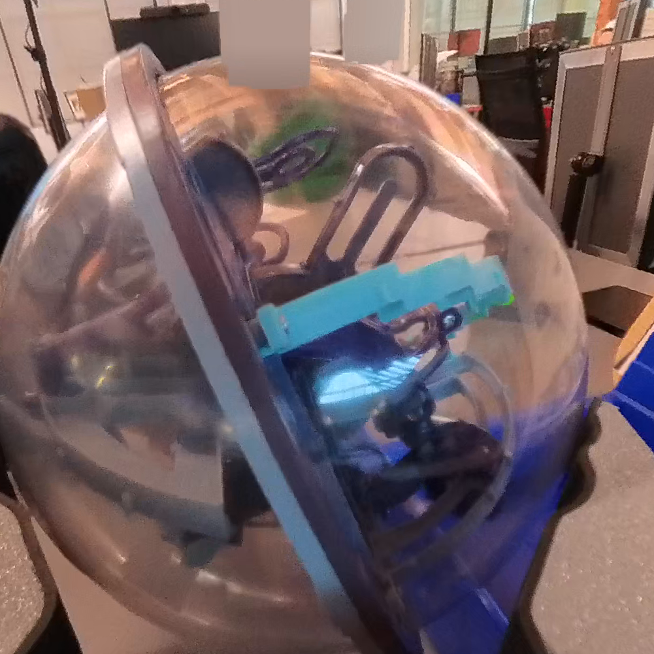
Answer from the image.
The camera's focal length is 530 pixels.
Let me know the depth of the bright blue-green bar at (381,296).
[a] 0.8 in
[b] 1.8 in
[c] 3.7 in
c
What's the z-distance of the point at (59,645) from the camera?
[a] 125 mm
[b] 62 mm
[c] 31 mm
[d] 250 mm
b
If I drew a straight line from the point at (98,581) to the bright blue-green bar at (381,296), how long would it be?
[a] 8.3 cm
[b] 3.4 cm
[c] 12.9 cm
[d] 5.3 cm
a
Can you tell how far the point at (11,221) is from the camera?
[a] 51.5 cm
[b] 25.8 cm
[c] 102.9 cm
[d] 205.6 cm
b
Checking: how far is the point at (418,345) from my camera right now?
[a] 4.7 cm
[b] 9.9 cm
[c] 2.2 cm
b
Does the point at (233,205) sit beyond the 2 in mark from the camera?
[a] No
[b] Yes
b
